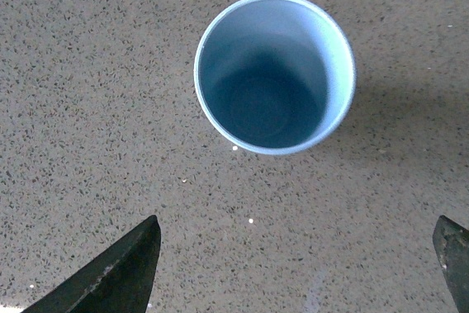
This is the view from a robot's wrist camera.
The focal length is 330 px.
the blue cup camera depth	242 mm
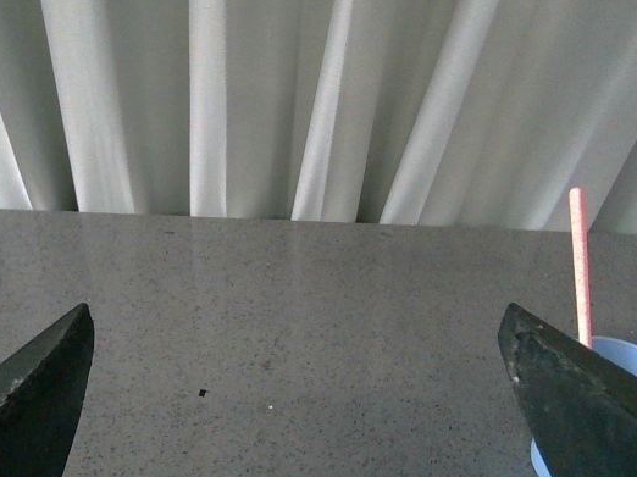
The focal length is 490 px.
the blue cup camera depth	330 mm
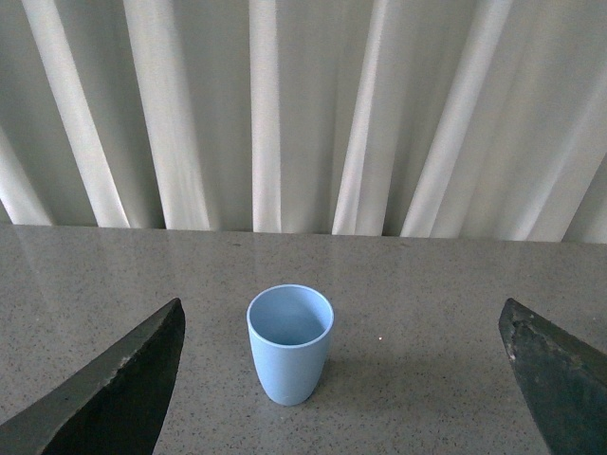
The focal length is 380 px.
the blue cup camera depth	391 mm
